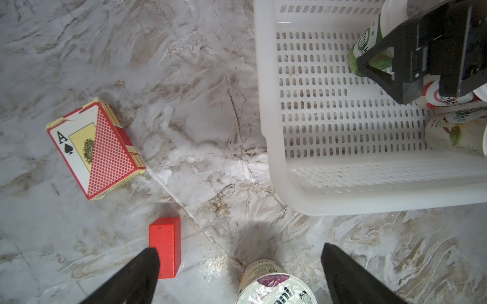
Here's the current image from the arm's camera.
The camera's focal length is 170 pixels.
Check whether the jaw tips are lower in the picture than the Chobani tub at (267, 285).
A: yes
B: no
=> B
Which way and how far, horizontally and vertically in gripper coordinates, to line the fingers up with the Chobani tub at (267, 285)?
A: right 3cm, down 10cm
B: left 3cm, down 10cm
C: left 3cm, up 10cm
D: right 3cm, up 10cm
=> A
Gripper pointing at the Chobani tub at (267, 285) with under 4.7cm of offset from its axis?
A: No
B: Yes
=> A
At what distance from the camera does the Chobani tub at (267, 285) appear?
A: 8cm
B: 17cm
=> B
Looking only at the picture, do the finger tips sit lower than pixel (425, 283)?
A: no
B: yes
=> A
